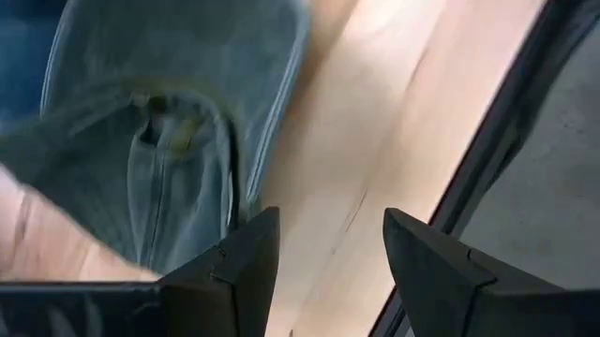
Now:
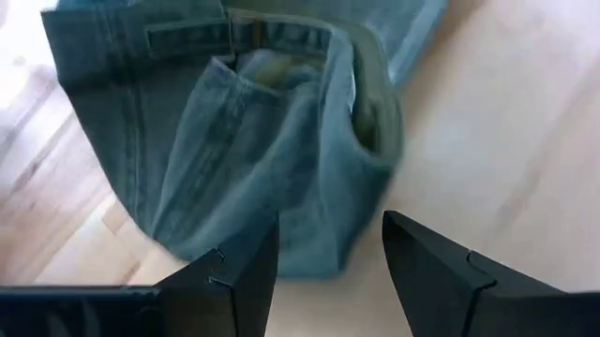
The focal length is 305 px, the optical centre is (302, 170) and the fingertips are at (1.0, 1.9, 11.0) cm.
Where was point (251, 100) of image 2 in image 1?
[173, 168]
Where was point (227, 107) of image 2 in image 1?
[157, 175]
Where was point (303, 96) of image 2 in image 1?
[209, 156]
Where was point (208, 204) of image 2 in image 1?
[169, 246]
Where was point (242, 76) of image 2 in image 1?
[159, 151]
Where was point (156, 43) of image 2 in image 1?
[82, 137]
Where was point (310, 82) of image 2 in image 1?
[211, 143]
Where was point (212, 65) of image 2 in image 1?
[134, 149]
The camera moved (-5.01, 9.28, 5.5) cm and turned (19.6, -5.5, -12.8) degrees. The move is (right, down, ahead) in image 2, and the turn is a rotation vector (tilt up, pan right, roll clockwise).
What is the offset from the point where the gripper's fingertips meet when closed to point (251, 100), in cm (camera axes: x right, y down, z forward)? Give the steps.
Match in image 1: (173, 168)
Lens distortion: small
Corrected for the turn = (173, 168) rotated by (-19.6, 5.5, 12.8) degrees = (194, 247)
Parallax in y = 247 - 100 = 147 px
Pixels from centre = 247 - 170 = 77 px
Depth = (focal length × move down - pixels from centre × move ahead) / parallax = (305 × 9.28 - 77 × 5.5) / 147 = (2830.4 - 423.5) / 147 = 2406.9 / 147 = 16.4 cm
Right of the camera = (x - centre x) × depth / focal length = (251 - 302) × 16.4 / 305 = -2.7 cm
Down from the camera = (y - centre y) × depth / focal length = (100 - 170) × 16.4 / 305 = -3.8 cm
From the fingertips = (right, down, depth) - fingertips = (-2.7, -3.8, 16.4) - (1.0, 1.9, 11.0) = (-3.7, -5.7, 5.4) cm
Between the fingers? no
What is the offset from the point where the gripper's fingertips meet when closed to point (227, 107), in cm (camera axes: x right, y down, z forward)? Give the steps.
Match in image 1: (157, 175)
Lens distortion: small
Corrected for the turn = (157, 175) rotated by (-19.6, 5.5, 12.8) degrees = (176, 250)
Parallax in y = 250 - 107 = 143 px
Pixels from centre = 250 - 170 = 80 px
Depth = (focal length × move down - pixels from centre × move ahead) / parallax = (305 × 9.28 - 80 × 5.5) / 143 = (2830.4 - 440) / 143 = 2390.4 / 143 = 16.7 cm
Right of the camera = (x - centre x) × depth / focal length = (227 - 302) × 16.7 / 305 = -4.1 cm
Down from the camera = (y - centre y) × depth / focal length = (107 - 170) × 16.7 / 305 = -3.4 cm
From the fingertips = (right, down, depth) - fingertips = (-4.1, -3.4, 16.7) - (1.0, 1.9, 11.0) = (-5.1, -5.3, 5.7) cm
Between the fingers? no
